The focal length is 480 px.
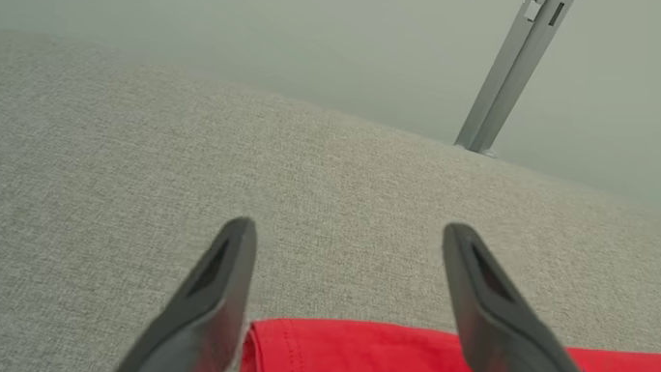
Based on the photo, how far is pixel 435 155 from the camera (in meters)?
0.43

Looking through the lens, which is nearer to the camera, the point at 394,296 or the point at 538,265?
the point at 394,296

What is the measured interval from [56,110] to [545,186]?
40.1 centimetres

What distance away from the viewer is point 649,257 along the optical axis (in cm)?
37.6

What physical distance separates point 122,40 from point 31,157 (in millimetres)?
428

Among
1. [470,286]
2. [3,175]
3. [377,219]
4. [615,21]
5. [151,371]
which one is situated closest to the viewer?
[151,371]

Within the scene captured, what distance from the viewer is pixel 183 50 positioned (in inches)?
25.65

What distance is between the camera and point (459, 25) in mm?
669

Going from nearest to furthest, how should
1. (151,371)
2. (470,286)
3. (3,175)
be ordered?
(151,371)
(470,286)
(3,175)

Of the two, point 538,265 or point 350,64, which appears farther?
point 350,64

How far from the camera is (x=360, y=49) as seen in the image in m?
0.68

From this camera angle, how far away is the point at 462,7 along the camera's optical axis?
0.66 m

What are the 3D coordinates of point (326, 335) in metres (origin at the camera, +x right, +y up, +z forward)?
(-0.002, -0.064, 0.197)

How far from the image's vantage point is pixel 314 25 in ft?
2.12

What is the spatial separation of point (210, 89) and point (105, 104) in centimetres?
9.1

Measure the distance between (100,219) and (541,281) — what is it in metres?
0.27

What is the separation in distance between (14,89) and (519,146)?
708 millimetres

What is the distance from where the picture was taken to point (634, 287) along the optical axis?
0.33 metres

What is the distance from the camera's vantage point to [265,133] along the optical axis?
14.04 inches

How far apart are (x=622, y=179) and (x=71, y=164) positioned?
0.85 metres

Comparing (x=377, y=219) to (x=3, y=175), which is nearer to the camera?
(x=3, y=175)

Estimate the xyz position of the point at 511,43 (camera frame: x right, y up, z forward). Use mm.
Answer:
(264, 207, 693)

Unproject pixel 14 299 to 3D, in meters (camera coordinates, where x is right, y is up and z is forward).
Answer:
(-0.133, -0.048, 0.194)
